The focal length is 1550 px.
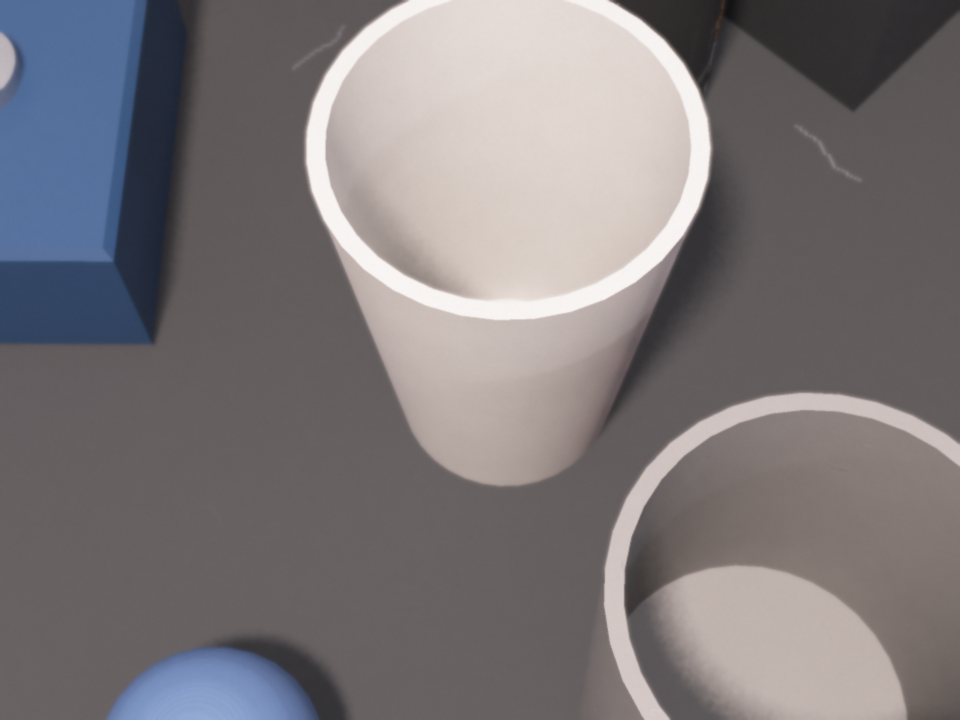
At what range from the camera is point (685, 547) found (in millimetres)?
303

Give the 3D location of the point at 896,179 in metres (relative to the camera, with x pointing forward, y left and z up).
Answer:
(0.368, -0.099, 0.043)

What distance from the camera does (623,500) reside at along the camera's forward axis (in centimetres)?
33.5

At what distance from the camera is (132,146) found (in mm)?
331

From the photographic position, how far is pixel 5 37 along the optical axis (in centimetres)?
33.1

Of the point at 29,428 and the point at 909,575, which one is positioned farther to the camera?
the point at 29,428

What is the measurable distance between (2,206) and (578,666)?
0.15 metres

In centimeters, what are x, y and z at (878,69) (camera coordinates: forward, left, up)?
(36.8, -9.5, 6.9)

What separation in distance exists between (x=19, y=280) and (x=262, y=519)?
72mm

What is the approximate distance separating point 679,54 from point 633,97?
0.211ft

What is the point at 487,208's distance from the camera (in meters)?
0.32

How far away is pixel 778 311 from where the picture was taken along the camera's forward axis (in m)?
0.35

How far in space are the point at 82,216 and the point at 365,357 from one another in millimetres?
71

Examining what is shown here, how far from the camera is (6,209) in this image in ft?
1.04

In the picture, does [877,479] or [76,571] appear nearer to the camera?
[877,479]

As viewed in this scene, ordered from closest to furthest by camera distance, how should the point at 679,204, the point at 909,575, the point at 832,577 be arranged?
the point at 679,204 < the point at 909,575 < the point at 832,577

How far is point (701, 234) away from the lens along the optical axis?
363 mm

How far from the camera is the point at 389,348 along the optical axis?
0.923 ft

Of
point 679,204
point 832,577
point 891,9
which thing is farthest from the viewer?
point 891,9

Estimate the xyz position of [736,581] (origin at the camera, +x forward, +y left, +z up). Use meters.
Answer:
(0.323, -0.053, -0.046)

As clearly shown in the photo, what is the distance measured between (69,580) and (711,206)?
0.553 ft
